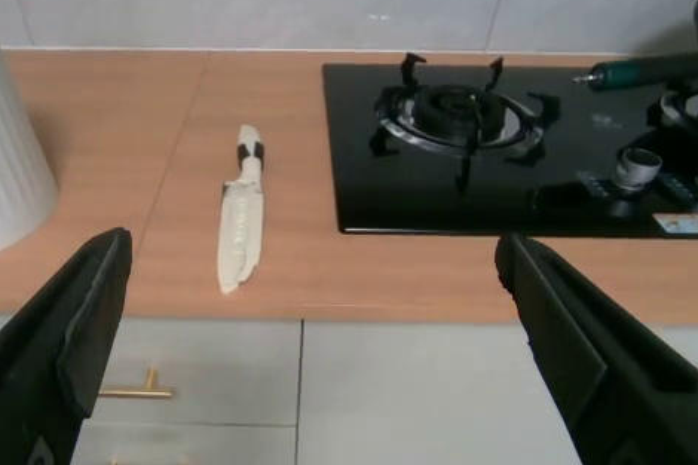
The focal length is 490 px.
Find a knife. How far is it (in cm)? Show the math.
Position in the image: (242, 198)
Endpoints: (221, 208), (262, 211)
Apparent size = √((262 − 221)² + (211 − 208)²) = 41 px
Actual size ≈ 4.1 cm
Distance from the camera = focal length × actual size / apparent size = 490 × 4.1 / 41 = 49.0 cm
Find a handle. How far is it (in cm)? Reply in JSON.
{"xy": [153, 392], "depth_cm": 49.4}
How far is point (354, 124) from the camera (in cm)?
63.0
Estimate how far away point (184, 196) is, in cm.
51.5
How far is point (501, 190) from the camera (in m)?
0.529
